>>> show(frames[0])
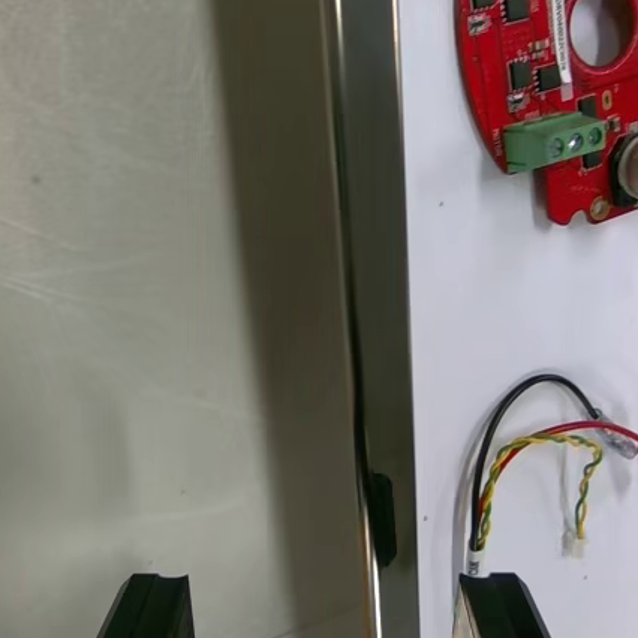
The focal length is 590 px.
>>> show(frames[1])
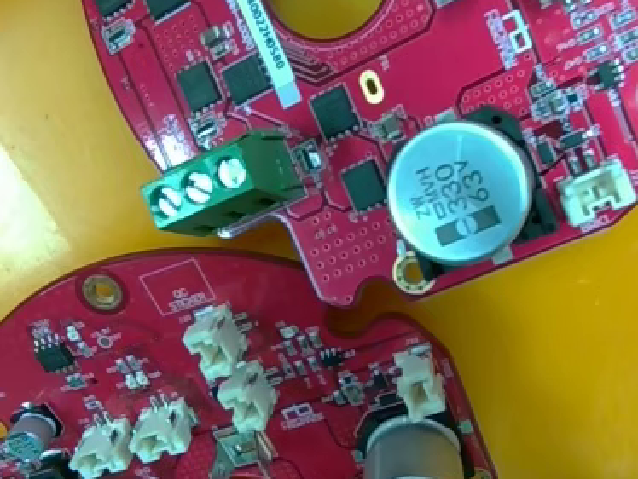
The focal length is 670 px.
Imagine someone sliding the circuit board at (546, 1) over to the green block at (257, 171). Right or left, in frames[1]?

left

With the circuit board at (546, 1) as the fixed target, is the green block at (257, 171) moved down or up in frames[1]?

up

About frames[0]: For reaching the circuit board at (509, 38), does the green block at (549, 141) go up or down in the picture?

up

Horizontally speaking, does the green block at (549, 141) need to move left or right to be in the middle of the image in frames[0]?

left

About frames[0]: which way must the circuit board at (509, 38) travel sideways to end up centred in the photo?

left

